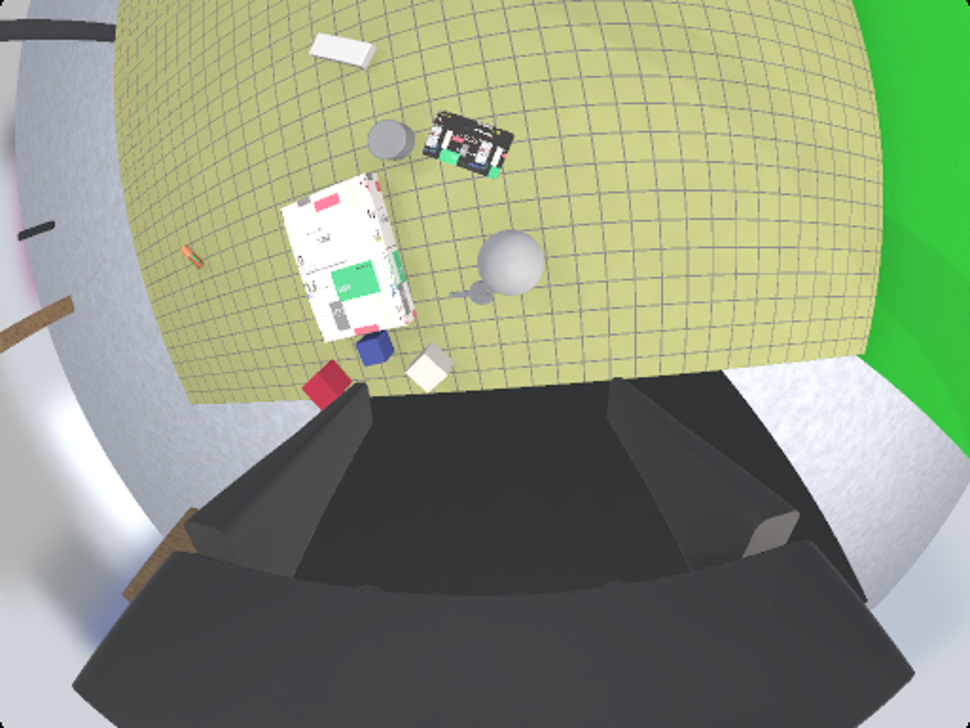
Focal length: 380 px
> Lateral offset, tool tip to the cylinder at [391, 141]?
Left 3.8 in.
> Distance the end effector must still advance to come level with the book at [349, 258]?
11.0 in.
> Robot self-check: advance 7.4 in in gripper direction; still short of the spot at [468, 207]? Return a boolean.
True
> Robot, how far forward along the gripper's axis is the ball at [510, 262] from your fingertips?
8.6 in.
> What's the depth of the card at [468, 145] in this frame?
13.5 in.
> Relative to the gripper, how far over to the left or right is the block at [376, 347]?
Left 5.2 in.
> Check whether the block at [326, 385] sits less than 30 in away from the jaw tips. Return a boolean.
True
